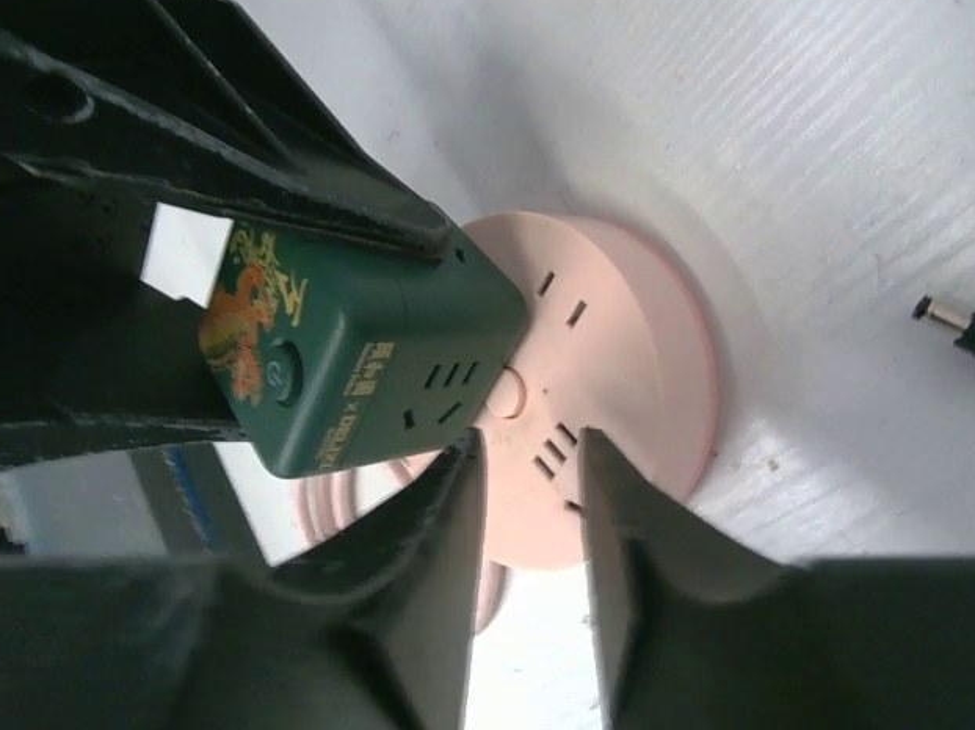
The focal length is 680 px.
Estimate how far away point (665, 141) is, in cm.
18.0
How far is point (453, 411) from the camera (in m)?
0.185
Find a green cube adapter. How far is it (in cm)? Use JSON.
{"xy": [356, 339], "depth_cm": 14.1}
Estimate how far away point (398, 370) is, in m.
0.157
